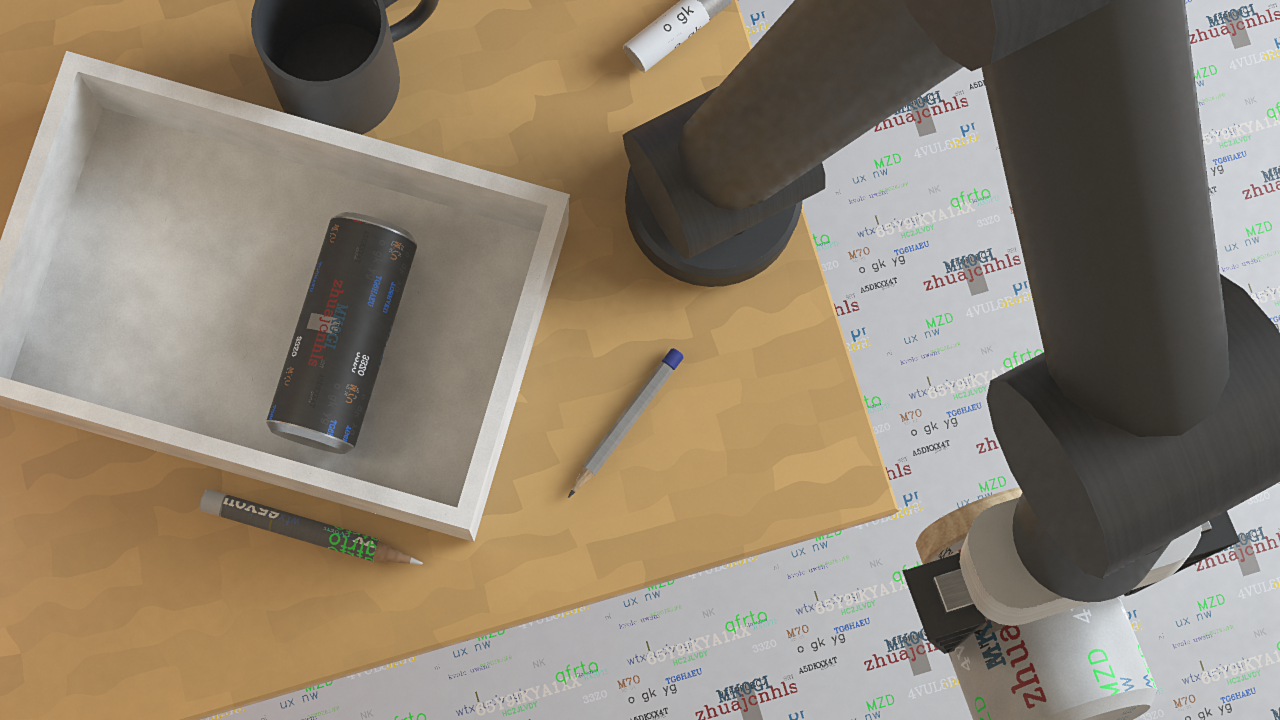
Depth of the marker at (x=300, y=528) from the viewer (m)? A rough figure will do. Just the number.
Answer:
1.2
camera distance: the spot at (x=975, y=663) less than the spot at (x=180, y=489)?
Answer:
Yes
Camera-to-pencil at (x=628, y=418) range (m)? A rough figure will do. Just the number.
Answer:
1.3
Can you tell how far the spot at (x=776, y=243) is from the camera (m)? A rough figure will do. Just the number.
Answer:
1.3
